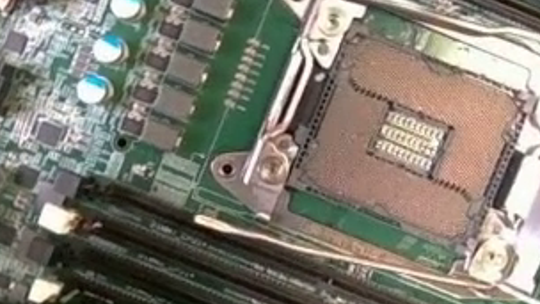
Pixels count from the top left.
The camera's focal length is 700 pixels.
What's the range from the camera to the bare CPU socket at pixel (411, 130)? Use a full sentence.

The bare CPU socket at pixel (411, 130) is at a depth of 20.7 cm.

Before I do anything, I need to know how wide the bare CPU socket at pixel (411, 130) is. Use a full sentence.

To grasp the bare CPU socket at pixel (411, 130), the gripper must open about 5.7 cm.

